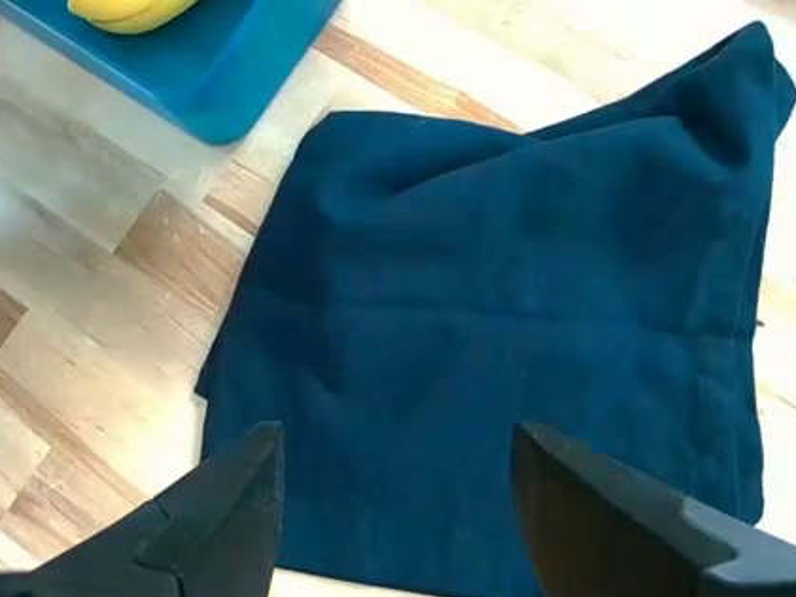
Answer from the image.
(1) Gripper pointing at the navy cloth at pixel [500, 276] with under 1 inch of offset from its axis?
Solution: no
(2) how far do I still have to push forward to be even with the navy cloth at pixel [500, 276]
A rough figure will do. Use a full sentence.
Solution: Ignoring sideways offset, the navy cloth at pixel [500, 276] is ahead of the fingertips along the gripper's axis by 6 inches.
